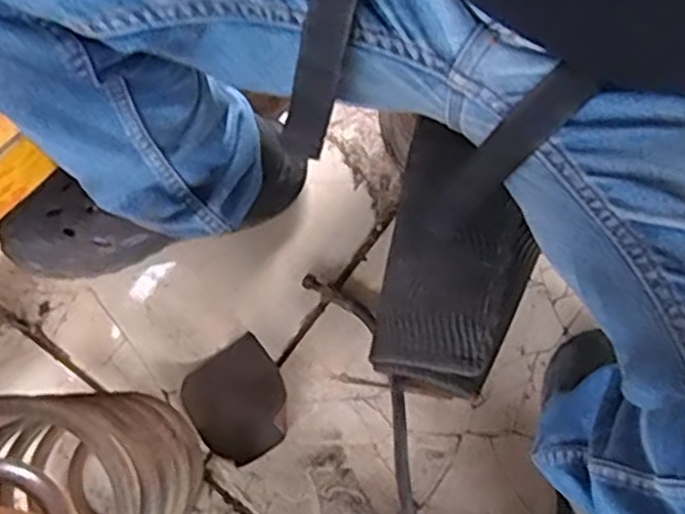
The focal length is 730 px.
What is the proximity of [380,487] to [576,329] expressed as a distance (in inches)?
9.19

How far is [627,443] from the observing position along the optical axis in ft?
1.57

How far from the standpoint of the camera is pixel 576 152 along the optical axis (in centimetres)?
36.5

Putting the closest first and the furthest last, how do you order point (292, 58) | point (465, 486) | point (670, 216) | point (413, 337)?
point (670, 216) → point (292, 58) → point (413, 337) → point (465, 486)

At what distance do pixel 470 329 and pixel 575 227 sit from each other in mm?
152

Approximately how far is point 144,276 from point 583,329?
0.42 m

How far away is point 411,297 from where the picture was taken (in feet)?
1.74

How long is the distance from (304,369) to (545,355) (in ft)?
0.74

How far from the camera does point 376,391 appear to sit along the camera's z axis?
678mm

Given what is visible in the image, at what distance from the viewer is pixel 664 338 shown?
313mm

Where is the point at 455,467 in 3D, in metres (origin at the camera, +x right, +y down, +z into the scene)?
(0.102, 0.191, 0.661)

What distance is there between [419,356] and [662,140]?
0.23 m

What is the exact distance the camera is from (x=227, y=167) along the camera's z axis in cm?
60.8

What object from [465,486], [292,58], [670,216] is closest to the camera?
[670,216]

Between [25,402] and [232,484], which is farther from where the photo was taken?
[232,484]

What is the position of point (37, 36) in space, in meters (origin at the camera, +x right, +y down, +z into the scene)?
(-0.155, -0.112, 0.378)

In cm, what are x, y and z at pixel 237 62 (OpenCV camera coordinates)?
(-6.1, -11.2, 42.4)

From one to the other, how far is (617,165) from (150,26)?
23.9cm

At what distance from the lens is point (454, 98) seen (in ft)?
1.39

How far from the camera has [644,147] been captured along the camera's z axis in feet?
1.12

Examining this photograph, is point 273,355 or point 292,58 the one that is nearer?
point 292,58

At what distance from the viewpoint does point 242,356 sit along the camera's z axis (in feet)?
2.27
